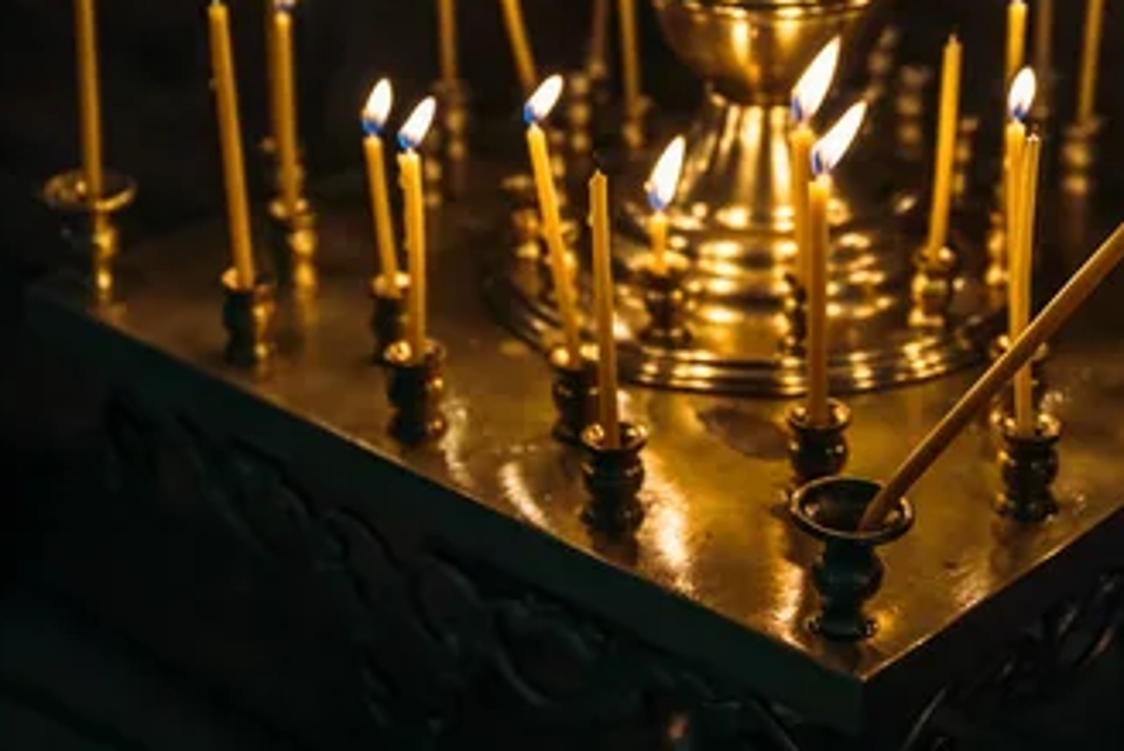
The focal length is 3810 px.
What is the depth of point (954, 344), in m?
1.419
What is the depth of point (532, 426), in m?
1.355
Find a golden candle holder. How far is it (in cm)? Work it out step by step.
Location: (844, 550)
Edges: (844, 474), (848, 639)
Span in the image = √((848 - 844)² + (639 - 474)²) = 165 px
Real span ≈ 5.2 cm
Depth = focal length × real span / span in the image = 3810 × 5.2 / 165 = 120.1 cm
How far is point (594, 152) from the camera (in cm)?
156.9
